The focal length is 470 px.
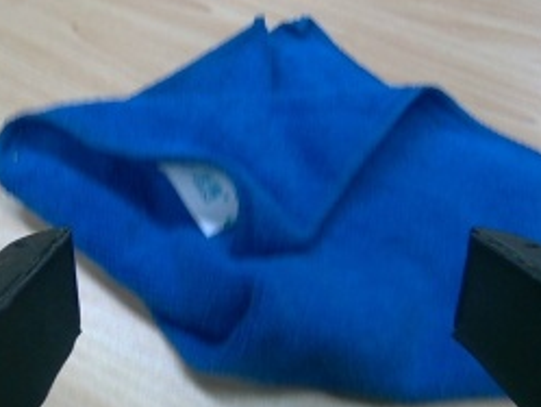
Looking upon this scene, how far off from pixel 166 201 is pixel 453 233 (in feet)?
0.362

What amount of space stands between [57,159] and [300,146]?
0.095m

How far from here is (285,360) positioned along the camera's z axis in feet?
0.472

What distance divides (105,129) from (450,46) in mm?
192

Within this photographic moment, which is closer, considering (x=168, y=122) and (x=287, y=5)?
(x=168, y=122)

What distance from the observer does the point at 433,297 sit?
17.2 cm

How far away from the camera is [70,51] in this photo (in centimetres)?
23.5

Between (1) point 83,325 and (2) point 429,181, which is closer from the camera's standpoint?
(1) point 83,325

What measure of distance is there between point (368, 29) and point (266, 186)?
0.138 metres

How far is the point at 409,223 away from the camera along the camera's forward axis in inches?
7.42

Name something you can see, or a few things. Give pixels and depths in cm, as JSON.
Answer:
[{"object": "white label", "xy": [203, 196], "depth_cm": 16.7}, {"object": "blue cloth", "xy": [333, 210], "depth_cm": 18.2}]

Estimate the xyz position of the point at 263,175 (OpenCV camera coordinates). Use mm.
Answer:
(-3, -11, 182)

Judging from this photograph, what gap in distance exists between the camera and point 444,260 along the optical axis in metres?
0.182

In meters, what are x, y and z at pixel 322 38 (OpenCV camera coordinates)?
(0.027, -0.087, 0.255)

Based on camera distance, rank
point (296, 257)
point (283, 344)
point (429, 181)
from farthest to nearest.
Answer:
point (429, 181) → point (296, 257) → point (283, 344)

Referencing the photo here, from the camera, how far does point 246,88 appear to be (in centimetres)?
21.8

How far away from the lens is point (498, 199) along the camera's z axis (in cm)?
20.0

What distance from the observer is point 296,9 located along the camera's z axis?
272 millimetres
